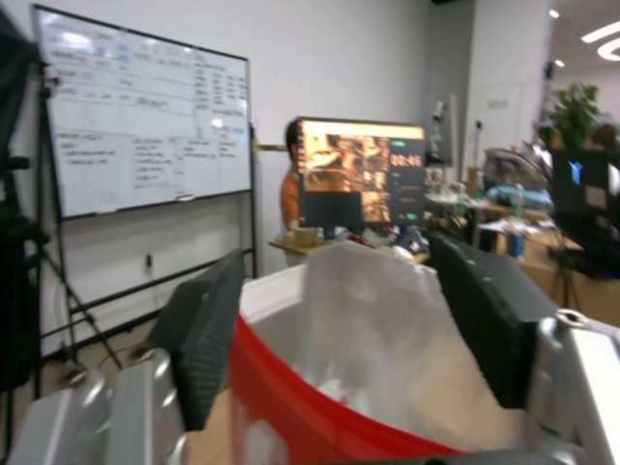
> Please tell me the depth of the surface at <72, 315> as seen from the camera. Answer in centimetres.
206.3 cm
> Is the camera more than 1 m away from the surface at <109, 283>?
yes
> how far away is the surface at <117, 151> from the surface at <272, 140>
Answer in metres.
1.496 m
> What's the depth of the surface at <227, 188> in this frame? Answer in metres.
2.738 m
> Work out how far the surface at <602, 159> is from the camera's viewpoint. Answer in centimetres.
116.2 cm
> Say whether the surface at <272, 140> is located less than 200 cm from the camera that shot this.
no
